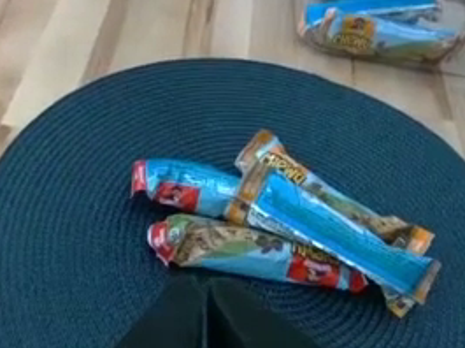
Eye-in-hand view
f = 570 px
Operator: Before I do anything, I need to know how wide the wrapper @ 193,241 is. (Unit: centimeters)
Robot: 2.7 centimetres
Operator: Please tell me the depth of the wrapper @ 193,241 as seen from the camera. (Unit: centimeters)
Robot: 33.7 centimetres
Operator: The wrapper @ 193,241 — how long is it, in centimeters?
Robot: 12.0 centimetres
